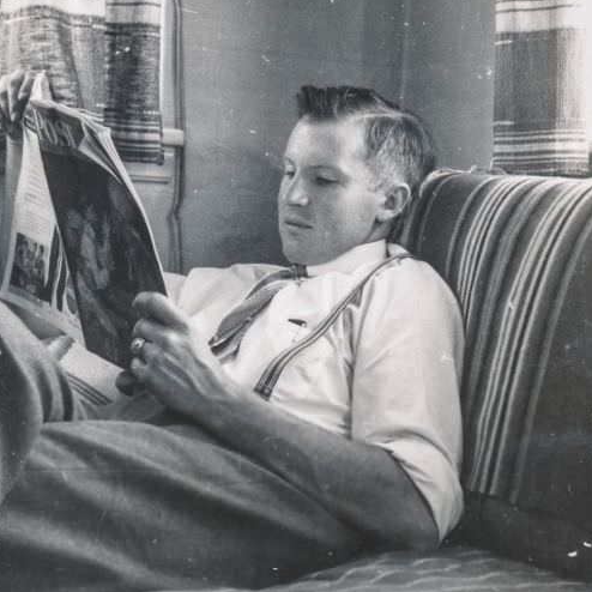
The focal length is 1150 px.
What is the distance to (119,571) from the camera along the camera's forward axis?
1.00 metres

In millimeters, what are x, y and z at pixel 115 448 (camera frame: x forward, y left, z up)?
(1024, 160, -136)

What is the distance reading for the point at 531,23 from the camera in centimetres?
142

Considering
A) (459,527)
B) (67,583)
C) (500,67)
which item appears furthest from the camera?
(500,67)

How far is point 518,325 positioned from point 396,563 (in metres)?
0.27

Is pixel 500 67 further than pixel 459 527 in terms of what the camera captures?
Yes

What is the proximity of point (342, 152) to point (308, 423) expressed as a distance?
349 millimetres

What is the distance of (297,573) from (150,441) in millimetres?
190

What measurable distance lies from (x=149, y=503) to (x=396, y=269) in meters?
0.39

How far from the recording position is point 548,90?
4.66ft

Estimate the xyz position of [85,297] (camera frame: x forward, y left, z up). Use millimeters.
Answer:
(1113, 204, -2)

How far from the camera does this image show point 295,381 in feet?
3.94

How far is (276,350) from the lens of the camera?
1.24 m

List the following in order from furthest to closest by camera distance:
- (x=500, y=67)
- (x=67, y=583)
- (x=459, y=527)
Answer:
1. (x=500, y=67)
2. (x=459, y=527)
3. (x=67, y=583)

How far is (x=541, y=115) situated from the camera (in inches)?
56.0

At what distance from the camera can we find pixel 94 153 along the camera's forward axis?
3.52 ft

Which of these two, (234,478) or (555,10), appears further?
(555,10)

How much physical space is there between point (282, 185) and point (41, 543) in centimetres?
52

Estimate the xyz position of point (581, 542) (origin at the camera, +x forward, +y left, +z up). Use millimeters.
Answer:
(1067, -265, -228)

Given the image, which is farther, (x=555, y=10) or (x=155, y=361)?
(x=555, y=10)

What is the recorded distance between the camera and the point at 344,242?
1324mm

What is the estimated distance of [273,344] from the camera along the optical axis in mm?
1251

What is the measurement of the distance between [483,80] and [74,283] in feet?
2.13
